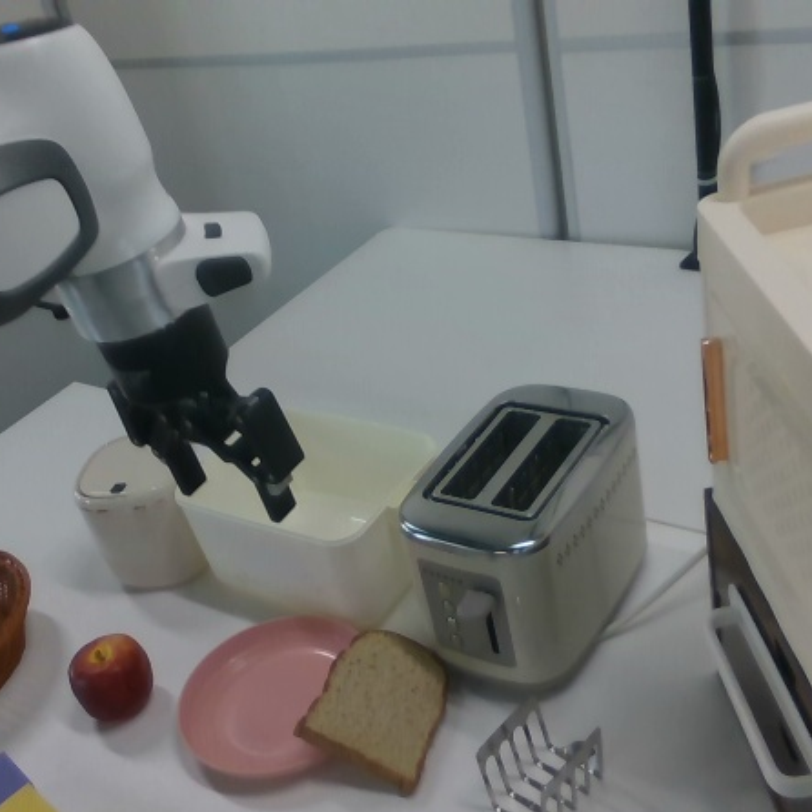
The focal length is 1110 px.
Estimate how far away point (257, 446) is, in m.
0.703
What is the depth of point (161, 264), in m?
0.644
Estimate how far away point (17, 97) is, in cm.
57.2
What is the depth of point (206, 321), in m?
0.694
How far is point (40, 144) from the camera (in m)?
0.580
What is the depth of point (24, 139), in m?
0.576
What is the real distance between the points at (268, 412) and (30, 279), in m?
0.183
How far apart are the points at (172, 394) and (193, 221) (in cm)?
10.8
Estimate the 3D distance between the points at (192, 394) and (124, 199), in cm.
13.3
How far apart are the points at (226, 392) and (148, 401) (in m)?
0.051
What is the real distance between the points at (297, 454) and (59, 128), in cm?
25.2
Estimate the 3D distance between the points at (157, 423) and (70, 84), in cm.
24.1
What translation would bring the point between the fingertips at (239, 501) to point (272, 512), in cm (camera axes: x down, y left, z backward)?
0.5, -2.7, 4.2
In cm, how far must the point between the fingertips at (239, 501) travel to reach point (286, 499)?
5.9
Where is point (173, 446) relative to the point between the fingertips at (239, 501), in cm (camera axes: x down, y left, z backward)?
-3.9, 4.8, -0.3
